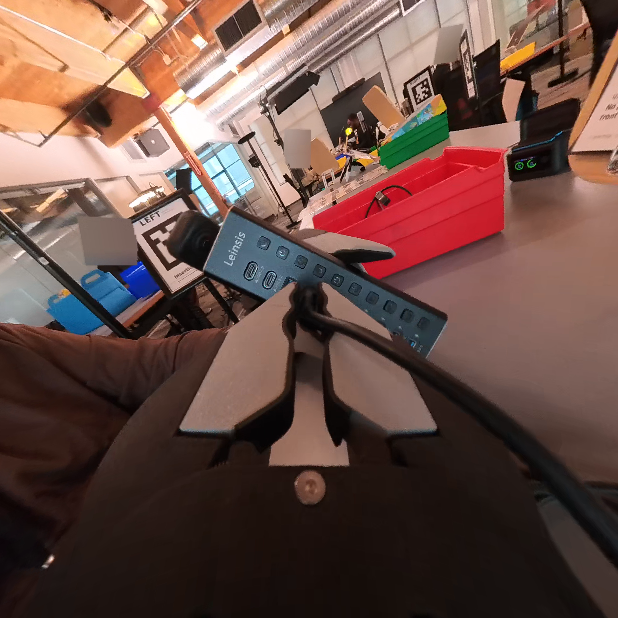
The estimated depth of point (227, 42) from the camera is 3372 mm.
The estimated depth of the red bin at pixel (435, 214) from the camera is 347 mm.
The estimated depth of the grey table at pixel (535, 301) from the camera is 245 mm.
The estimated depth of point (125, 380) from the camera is 381 mm.
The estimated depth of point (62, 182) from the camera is 3650 mm.
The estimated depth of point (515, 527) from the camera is 48 mm.
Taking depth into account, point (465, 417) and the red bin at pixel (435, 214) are 344 mm apart.
